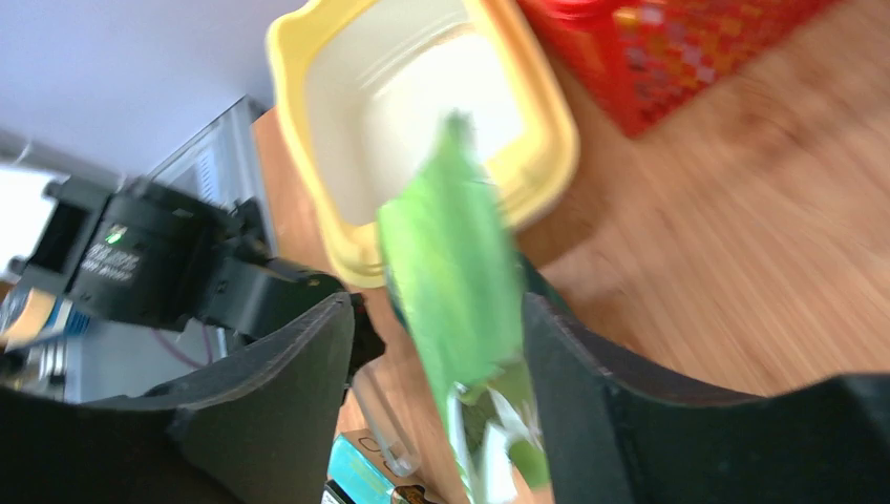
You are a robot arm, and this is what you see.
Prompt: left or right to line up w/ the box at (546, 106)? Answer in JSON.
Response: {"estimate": "right"}

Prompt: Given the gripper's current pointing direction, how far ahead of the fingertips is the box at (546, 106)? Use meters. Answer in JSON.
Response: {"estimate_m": 0.269}

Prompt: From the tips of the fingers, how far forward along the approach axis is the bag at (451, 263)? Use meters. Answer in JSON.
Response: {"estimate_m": 0.061}

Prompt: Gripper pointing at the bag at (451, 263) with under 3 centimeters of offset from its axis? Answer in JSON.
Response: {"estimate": false}

